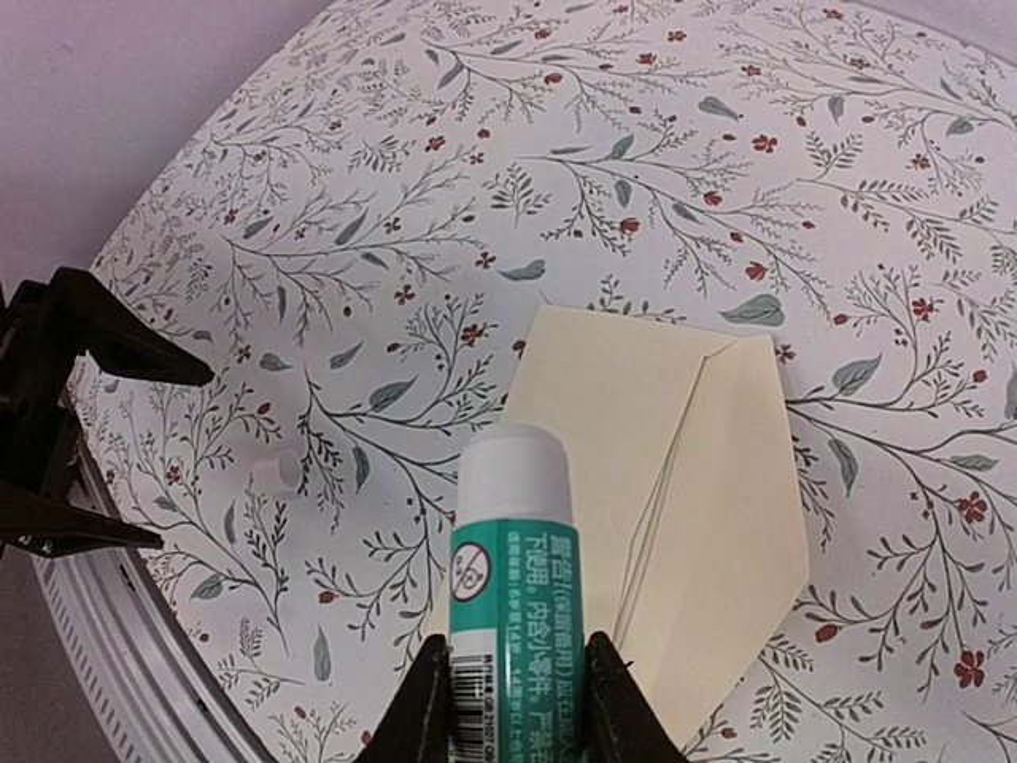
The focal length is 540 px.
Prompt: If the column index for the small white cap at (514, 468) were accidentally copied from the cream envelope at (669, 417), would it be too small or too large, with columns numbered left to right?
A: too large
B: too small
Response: A

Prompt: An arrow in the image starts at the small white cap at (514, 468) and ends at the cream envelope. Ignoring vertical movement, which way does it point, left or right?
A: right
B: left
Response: A

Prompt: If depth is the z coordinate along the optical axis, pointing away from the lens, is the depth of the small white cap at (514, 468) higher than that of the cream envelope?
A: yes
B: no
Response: B

